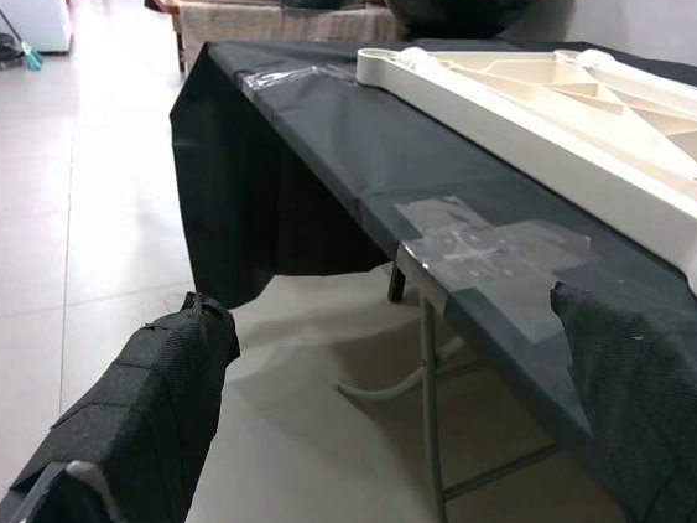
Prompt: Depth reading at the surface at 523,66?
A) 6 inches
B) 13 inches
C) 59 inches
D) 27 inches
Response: D) 27 inches

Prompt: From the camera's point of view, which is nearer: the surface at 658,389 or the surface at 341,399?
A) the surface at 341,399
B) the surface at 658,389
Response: B) the surface at 658,389

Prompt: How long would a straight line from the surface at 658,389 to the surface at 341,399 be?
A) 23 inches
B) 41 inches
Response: B) 41 inches

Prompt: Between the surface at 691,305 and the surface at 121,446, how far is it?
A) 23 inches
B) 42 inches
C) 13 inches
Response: C) 13 inches

